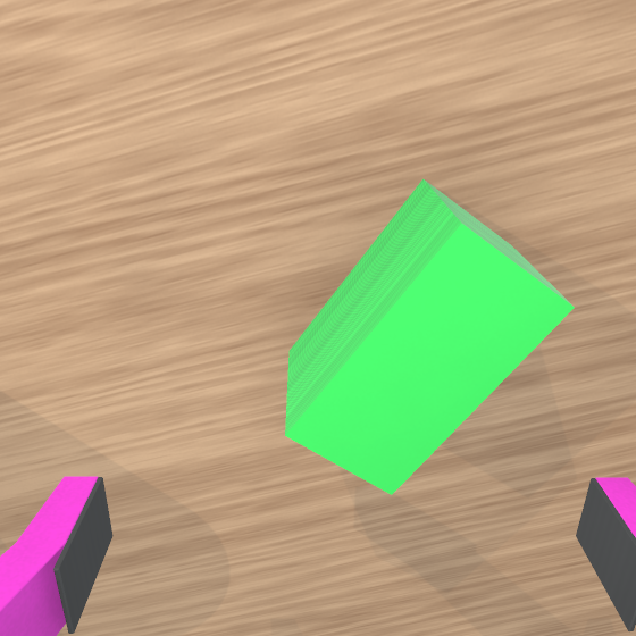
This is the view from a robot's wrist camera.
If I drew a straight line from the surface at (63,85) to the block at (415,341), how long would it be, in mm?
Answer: ~108 mm
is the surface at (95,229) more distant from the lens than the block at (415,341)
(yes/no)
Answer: Yes
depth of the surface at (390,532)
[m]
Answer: ~0.214 m
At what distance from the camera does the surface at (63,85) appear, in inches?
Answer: ~5.8 in
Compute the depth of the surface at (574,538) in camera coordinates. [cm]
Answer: ~21.8 cm
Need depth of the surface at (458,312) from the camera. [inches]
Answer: ~5.1 in
